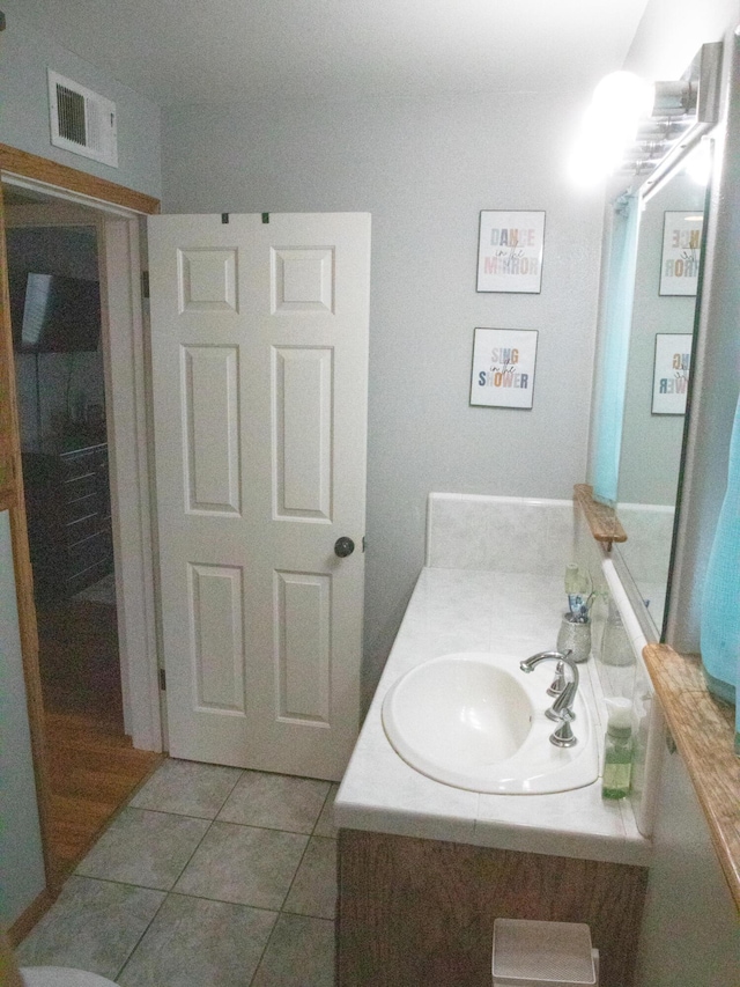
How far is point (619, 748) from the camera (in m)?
1.276
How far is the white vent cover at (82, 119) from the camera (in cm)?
204.5
